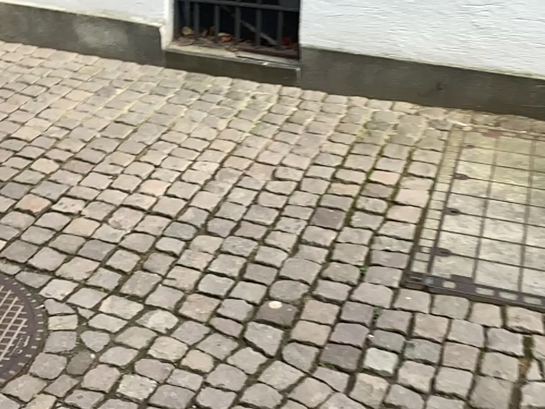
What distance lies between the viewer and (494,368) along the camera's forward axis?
7.79ft

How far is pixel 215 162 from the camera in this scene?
332 centimetres

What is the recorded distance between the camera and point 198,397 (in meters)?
2.22

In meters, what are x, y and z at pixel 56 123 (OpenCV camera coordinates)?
(-0.84, -0.32, 3.52)

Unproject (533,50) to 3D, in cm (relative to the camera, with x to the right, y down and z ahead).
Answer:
(102, -60, 359)

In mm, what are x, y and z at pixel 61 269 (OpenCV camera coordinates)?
(-626, 192, 2704)

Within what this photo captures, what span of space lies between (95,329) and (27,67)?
1870 mm

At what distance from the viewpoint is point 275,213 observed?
3.03 m

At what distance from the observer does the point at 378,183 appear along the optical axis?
320 cm

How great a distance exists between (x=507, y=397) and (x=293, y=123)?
5.32 ft

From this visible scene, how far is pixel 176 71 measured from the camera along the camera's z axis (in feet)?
13.1

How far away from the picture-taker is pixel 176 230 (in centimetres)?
292

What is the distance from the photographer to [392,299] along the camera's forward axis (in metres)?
2.62

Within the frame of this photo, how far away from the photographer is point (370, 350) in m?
2.43
